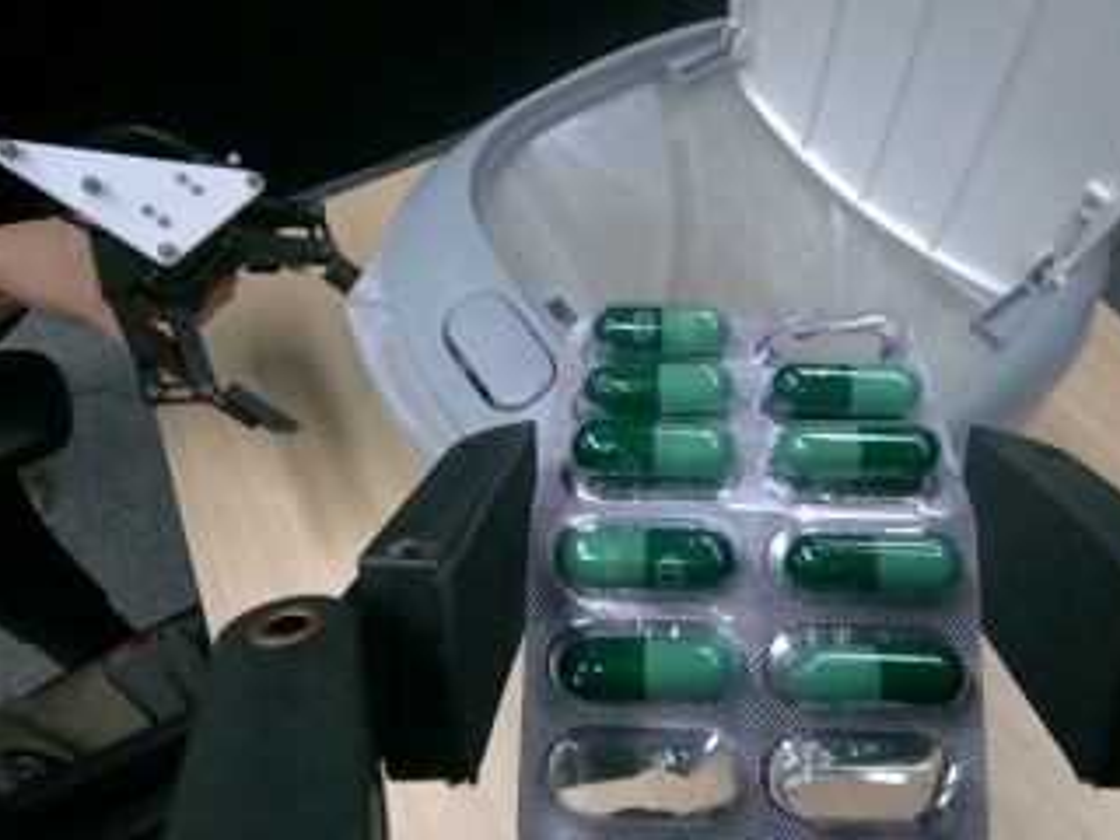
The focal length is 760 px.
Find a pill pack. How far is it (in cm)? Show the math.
Location: (754, 698)
Edge pixels: (530, 570), (974, 570)
Span in pixels = 974 - 530 = 444 px
Real span: about 4.9 cm
Distance from the camera = focal length * real span / span in pixels = 760 * 4.9 / 444 = 8.4 cm
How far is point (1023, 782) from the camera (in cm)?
37.2
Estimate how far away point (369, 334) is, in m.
0.231
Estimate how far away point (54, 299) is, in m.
0.388
